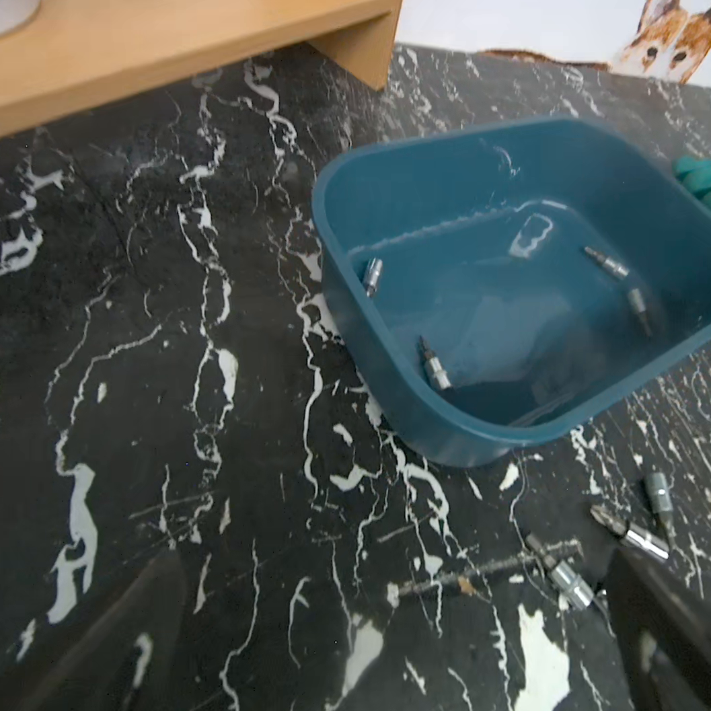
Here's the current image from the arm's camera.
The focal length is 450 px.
> Up or down, and how much, to bring the fingers in line with the teal storage box at pixel <477, 210> in the wrist camera picture? Use a full sentence.
To line the gripper up with the teal storage box at pixel <477, 210> in its own frame, it must move 0.6 centimetres up.
> Looking at the image, how far left or right of the fingertips is the teal storage box at pixel <477, 210>? Use a full sentence.
Lining my fingers up with the teal storage box at pixel <477, 210> takes a sideways move of 5.6 centimetres right.
> how far till the fingertips are even with the teal storage box at pixel <477, 210>
Use a full sentence.
Counting only the direction the gripper points, the teal storage box at pixel <477, 210> is ahead of the jaw tips by 25.6 centimetres.
